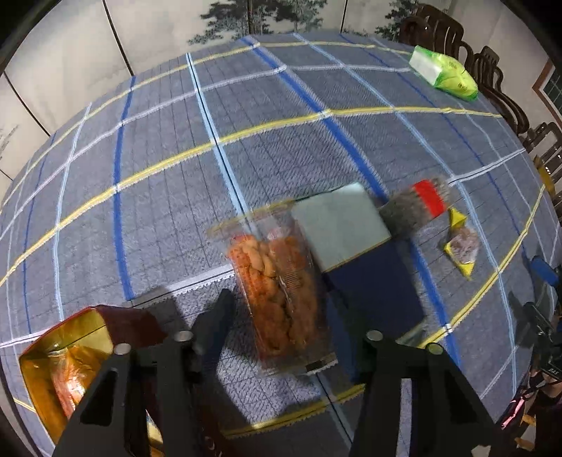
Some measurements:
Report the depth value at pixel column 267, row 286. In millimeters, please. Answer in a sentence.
Seen from the camera, pixel column 267, row 286 lies at a depth of 114 millimeters.
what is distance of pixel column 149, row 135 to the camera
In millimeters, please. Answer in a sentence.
In camera coordinates, pixel column 149, row 135 has a depth of 178 millimeters.
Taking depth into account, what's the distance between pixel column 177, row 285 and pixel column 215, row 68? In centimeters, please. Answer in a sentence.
Taking depth into account, pixel column 177, row 285 and pixel column 215, row 68 are 29 centimeters apart.
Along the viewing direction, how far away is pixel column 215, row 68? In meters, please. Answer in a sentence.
Relative to the camera, pixel column 215, row 68 sits at a depth of 0.22 meters.
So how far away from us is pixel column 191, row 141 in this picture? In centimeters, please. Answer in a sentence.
The range from the camera to pixel column 191, row 141 is 17 centimeters.
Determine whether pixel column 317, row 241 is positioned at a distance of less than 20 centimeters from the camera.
Yep.
